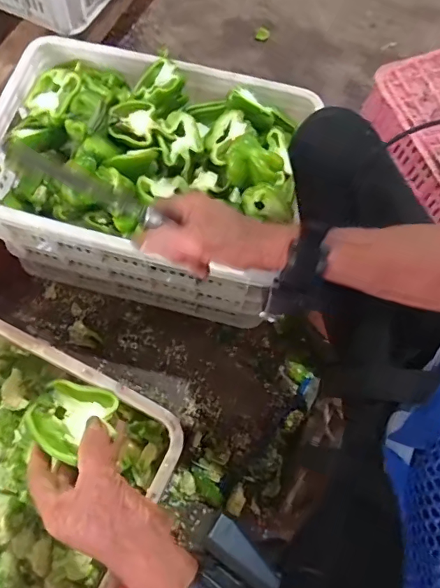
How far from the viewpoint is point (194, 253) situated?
438 mm

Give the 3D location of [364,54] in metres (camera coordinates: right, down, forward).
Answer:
(0.368, -0.611, 1.169)

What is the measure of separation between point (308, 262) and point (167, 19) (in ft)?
3.886

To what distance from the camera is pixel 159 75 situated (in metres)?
0.733

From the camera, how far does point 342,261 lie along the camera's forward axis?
17.13 inches

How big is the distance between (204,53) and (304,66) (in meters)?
0.263

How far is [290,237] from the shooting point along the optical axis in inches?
16.88

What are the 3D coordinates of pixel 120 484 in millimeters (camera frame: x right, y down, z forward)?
(-80, 151, 361)

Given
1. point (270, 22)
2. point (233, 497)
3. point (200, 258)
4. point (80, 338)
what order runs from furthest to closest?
point (270, 22), point (80, 338), point (233, 497), point (200, 258)

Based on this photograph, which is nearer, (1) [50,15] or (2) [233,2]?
(1) [50,15]

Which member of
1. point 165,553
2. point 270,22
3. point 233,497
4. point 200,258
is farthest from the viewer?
point 270,22

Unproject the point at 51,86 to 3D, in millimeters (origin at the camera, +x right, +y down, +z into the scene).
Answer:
(-262, -322, 691)

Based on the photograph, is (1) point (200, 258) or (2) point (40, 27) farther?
(2) point (40, 27)

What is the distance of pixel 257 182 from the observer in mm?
693

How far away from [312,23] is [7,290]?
1105mm

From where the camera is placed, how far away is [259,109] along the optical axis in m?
0.710

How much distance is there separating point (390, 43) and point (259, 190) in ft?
2.967

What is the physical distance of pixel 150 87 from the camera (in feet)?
2.427

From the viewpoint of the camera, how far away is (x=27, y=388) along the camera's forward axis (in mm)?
679

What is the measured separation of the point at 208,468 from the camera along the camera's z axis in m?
0.781

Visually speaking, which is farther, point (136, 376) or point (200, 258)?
point (136, 376)

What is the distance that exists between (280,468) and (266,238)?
0.491 metres

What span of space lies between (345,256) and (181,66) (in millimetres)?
501
